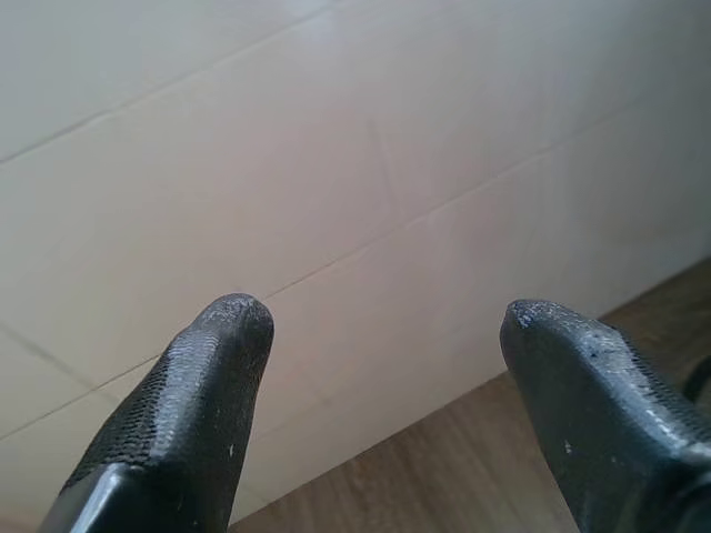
<question>Need depth of the spot at <332, 98> from the camera. Give it in cm. A rough figure will do.</question>
<answer>Maybe 39 cm.</answer>
<question>Find the distance between the spot at <134, 240> and the spot at <332, 98>. Give it in cm. A rough figure will do.</question>
<answer>It comes to 22 cm.</answer>
<question>In terms of depth, which comes first from the camera: the spot at <134, 240> or the spot at <163, 396>?</question>
<answer>The spot at <163, 396> is closest.</answer>
<question>Give me the direct distance from the spot at <163, 396> to the spot at <263, 231>. Give it in cm. A rough figure will do.</question>
<answer>Estimated: 40 cm.</answer>
